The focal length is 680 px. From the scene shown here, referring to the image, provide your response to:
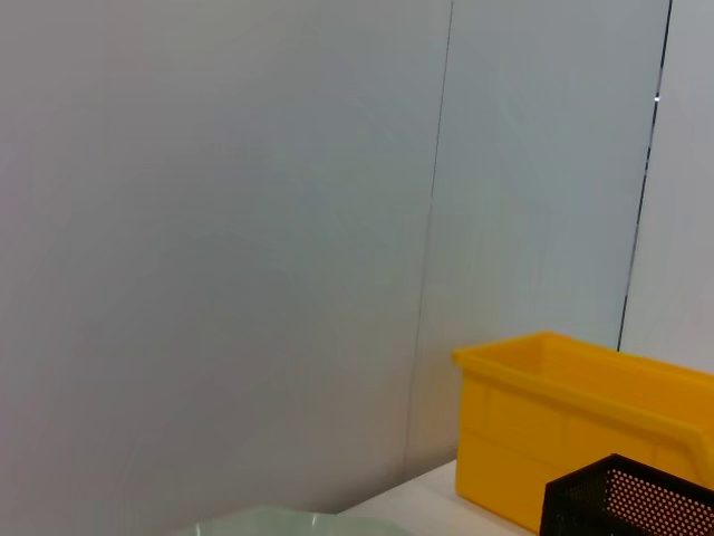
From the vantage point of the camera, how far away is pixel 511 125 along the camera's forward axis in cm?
60.6

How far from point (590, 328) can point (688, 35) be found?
1.159ft

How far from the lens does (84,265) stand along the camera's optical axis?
1.170ft

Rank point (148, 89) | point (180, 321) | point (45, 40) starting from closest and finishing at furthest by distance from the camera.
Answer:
point (45, 40) → point (148, 89) → point (180, 321)

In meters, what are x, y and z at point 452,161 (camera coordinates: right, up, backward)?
(0.085, 0.090, -0.557)

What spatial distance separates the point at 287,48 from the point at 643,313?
60.1 centimetres

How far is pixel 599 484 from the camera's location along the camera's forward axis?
379 mm

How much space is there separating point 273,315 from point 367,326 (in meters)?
0.094

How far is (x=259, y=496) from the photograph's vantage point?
0.474 meters

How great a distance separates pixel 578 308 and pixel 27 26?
62.0cm

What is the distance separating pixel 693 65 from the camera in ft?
2.561

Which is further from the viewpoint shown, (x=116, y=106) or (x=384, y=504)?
(x=384, y=504)

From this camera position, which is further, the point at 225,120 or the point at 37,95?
the point at 225,120

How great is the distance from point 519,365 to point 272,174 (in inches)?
11.21

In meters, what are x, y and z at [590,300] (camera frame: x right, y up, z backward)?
(0.275, -0.034, -0.778)

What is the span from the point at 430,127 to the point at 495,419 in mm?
228

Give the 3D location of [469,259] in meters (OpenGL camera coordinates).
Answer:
(0.106, 0.010, -0.598)

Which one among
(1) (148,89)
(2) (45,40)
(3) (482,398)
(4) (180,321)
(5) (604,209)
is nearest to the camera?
(2) (45,40)

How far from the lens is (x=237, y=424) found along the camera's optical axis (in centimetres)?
44.9

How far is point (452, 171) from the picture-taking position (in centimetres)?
55.9

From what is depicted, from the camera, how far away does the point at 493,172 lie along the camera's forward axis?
60.1 centimetres

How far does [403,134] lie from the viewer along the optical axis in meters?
0.511
